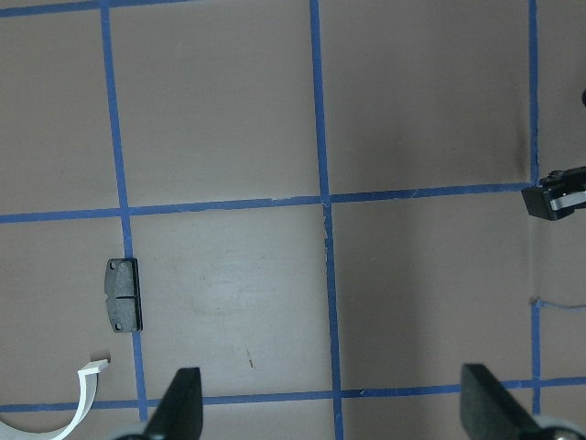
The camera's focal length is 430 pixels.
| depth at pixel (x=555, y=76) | 18.7 inches |
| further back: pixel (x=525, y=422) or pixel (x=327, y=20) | pixel (x=327, y=20) |
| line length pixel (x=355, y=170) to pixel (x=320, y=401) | 11.6 inches |
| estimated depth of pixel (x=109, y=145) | 20.0 inches |
